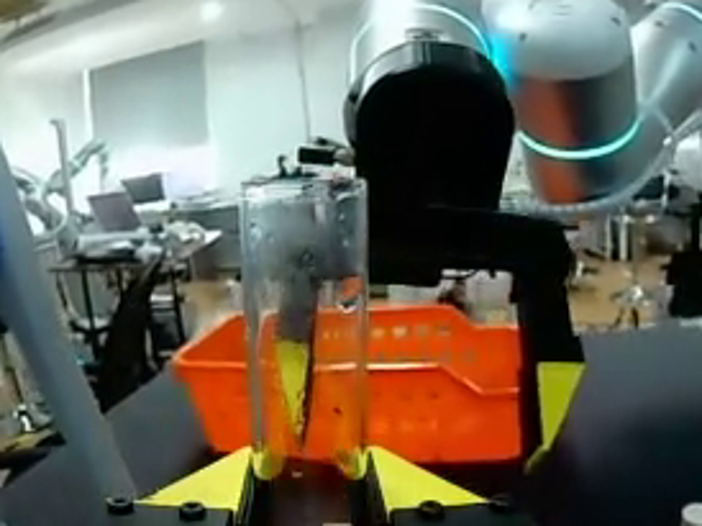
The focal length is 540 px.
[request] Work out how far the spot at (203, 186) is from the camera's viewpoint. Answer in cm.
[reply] 553.8 centimeters
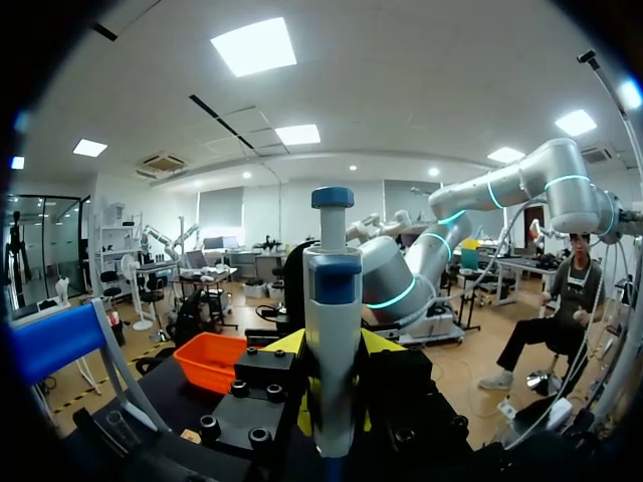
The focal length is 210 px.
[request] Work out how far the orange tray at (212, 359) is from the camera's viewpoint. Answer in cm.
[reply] 49.0 centimeters
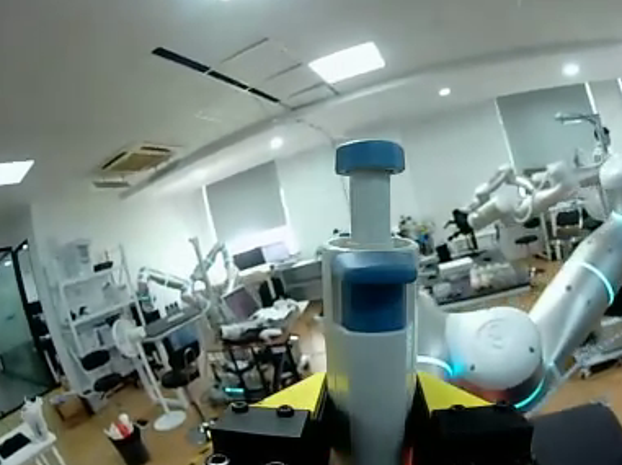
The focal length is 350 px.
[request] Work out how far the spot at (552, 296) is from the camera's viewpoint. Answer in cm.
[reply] 38.2 centimeters
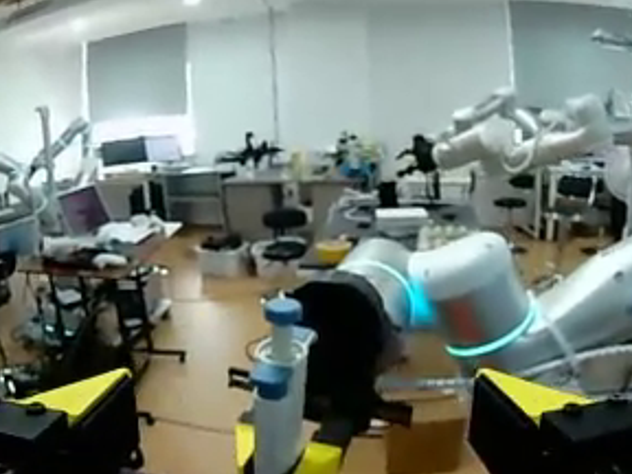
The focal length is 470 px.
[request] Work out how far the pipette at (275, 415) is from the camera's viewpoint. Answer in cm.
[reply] 22.1 centimeters
